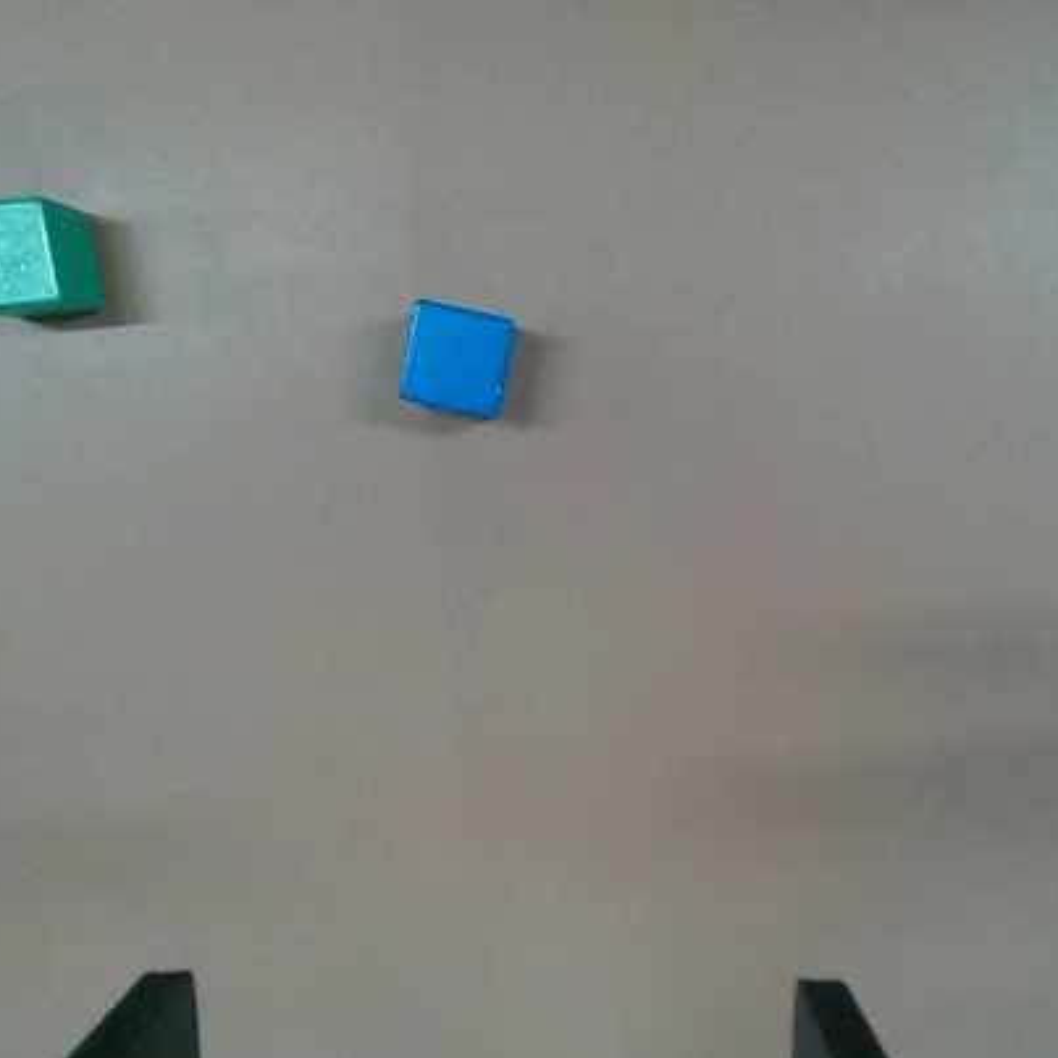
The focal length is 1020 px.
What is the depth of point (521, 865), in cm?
61.3
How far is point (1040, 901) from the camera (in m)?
0.621
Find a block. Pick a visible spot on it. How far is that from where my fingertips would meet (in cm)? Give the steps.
Where the fingertips would meet: pixel (506, 1004), depth ≈ 16.4 cm
Block: pixel (27, 255), depth ≈ 48.7 cm
Ahead = object depth - fingertip depth = 48.7 - 16.4 = 32.3 cm
Right of the fingertips ≈ -25.3 cm
Down from the fingertips ≈ -24.3 cm
Total distance = sqrt(ahead^2 + right^2 + down^2) = sqrt(32.3^2 + (-25.3)^2 + (-24.3)^2) = 47.7 cm
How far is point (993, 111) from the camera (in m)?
0.520
